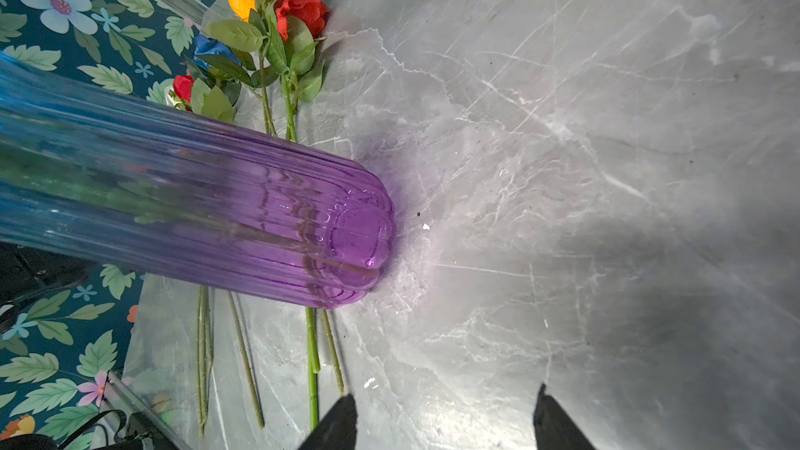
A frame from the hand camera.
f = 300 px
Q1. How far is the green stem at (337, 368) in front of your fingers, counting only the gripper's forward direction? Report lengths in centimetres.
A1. 10.8

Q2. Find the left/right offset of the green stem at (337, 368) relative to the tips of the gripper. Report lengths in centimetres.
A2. 7.9 to the left

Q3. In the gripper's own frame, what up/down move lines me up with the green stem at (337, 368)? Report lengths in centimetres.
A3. 10.5 down

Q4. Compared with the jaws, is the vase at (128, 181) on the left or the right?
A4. left

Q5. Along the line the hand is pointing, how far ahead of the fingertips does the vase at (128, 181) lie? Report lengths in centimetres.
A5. 7.6

